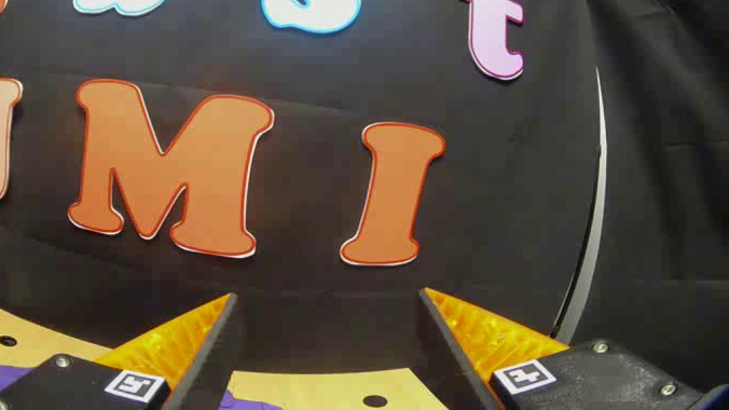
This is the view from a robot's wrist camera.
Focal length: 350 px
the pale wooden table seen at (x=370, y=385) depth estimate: 75.4 centimeters
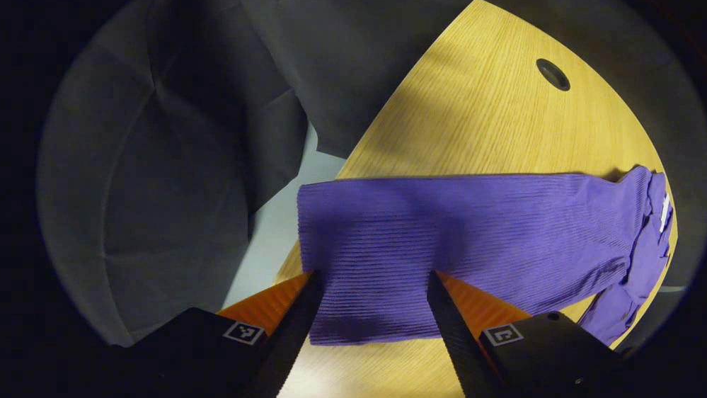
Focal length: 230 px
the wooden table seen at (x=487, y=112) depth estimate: 14.8 centimeters
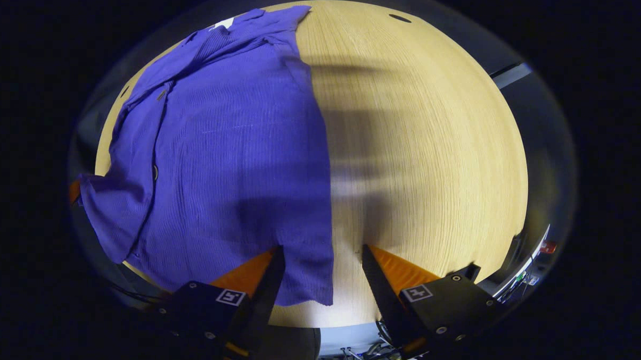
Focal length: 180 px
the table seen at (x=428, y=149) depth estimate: 13.5 centimeters
